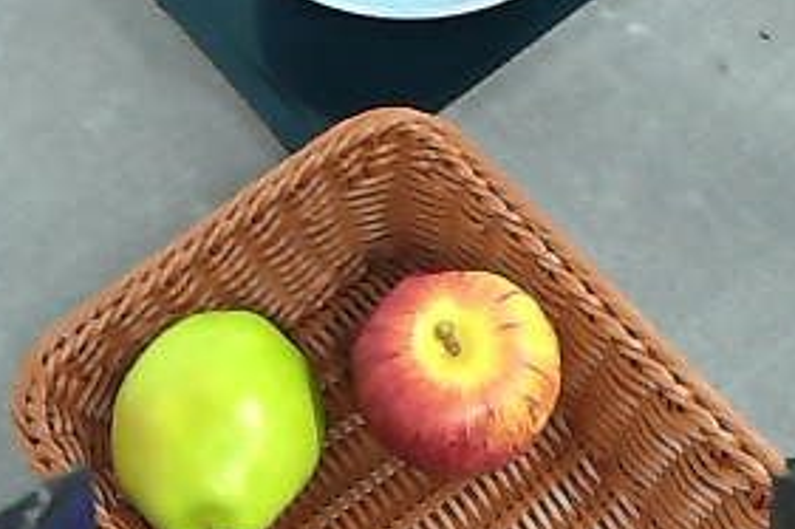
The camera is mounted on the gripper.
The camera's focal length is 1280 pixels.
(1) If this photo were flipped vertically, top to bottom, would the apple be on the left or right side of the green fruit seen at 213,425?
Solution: right
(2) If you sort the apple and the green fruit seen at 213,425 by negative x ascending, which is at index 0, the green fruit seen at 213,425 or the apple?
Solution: the apple
